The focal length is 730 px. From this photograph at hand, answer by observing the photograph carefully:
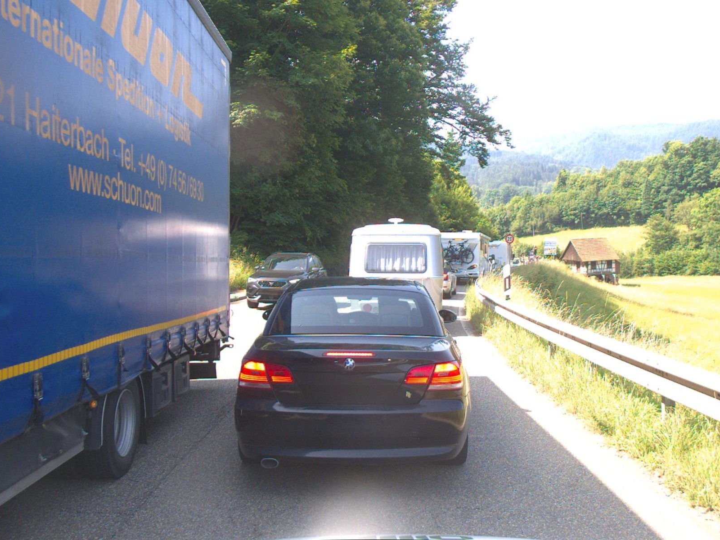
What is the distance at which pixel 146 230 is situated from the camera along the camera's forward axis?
551 centimetres

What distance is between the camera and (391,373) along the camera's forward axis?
476 centimetres

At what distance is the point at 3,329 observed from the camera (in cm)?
331

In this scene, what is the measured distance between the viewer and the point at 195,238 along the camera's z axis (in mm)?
7114

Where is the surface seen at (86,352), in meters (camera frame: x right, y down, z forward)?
(-1.61, 0.46, 4.31)

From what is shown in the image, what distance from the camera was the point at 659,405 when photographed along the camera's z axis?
20.4ft

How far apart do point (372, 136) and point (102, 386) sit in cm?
3808

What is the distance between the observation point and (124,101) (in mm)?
4975

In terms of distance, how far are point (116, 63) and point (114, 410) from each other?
222 cm

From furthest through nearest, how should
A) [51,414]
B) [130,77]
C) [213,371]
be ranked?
[213,371]
[130,77]
[51,414]

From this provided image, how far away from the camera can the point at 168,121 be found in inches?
239

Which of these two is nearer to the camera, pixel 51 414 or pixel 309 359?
pixel 51 414

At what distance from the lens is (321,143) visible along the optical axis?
1523 inches

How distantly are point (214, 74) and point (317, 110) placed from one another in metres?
29.5

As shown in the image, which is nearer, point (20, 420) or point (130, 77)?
point (20, 420)

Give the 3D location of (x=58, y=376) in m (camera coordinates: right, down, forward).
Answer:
(-1.60, 0.54, 3.91)

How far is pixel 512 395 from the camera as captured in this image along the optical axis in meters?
8.22

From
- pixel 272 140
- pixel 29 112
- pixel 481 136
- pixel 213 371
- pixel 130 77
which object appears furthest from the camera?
pixel 481 136

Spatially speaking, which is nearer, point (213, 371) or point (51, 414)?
point (51, 414)

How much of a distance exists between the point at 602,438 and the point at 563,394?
165 centimetres

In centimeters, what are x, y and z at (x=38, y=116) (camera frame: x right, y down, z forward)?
(-161, -73, 368)

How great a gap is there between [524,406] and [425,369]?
3297mm

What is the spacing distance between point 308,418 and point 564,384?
4306 mm
